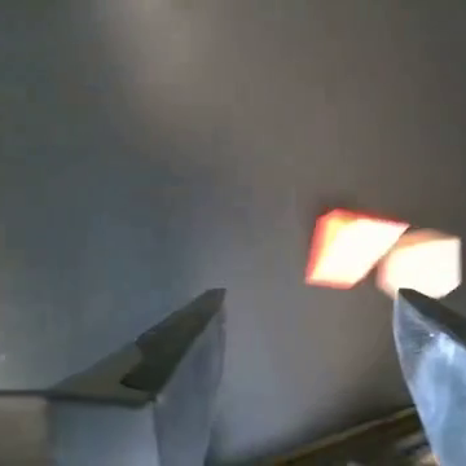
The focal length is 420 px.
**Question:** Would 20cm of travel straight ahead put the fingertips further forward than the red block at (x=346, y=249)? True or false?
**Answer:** True.

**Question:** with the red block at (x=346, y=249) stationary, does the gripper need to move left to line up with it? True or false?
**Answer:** False.

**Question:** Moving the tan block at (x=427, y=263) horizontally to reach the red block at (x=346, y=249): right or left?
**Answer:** Left.

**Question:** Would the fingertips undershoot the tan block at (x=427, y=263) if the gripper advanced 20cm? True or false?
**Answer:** False.

